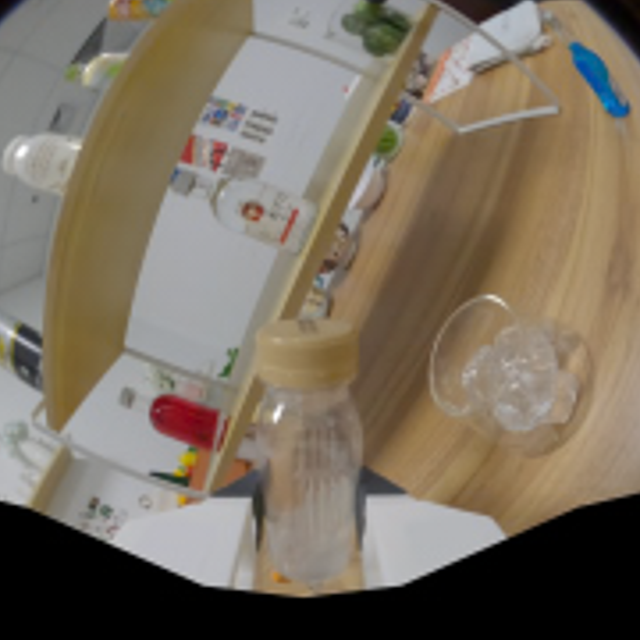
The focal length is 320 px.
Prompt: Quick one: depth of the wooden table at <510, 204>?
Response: Roughly 23.6 centimeters from the viewpoint.

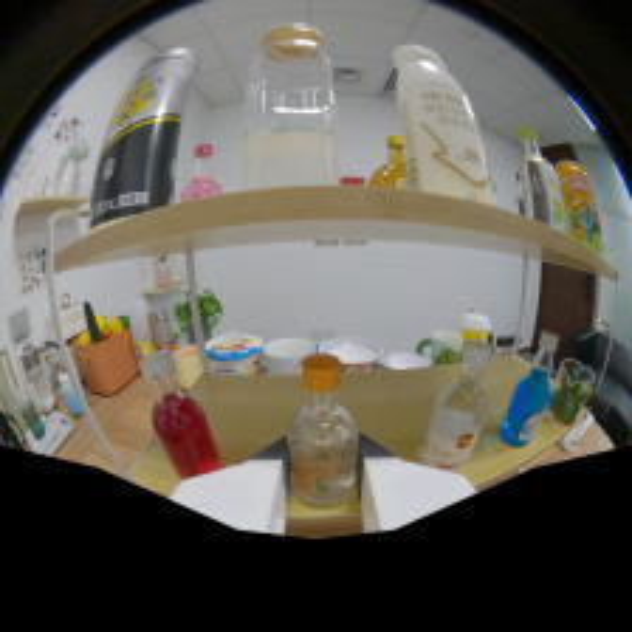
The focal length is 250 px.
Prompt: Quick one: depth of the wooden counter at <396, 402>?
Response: Roughly 23.4 centimeters from the viewpoint.

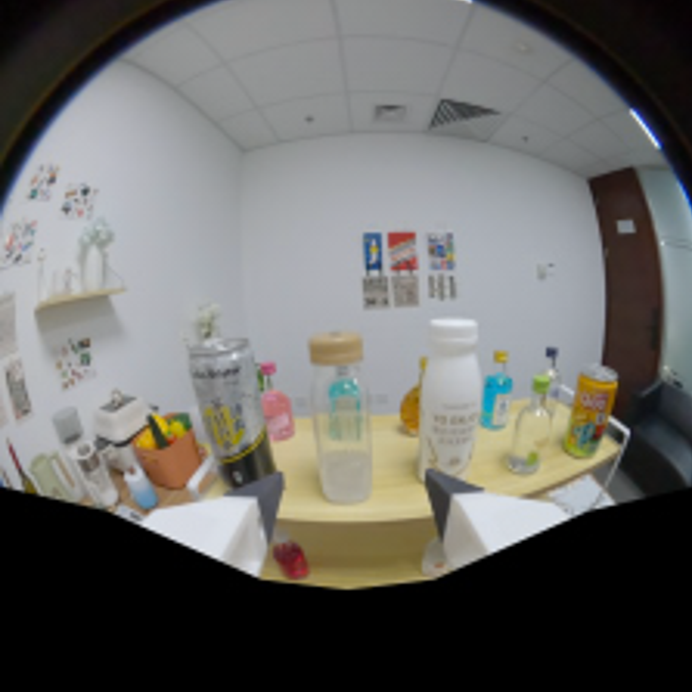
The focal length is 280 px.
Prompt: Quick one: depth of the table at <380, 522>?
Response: Roughly 18.6 centimeters from the viewpoint.

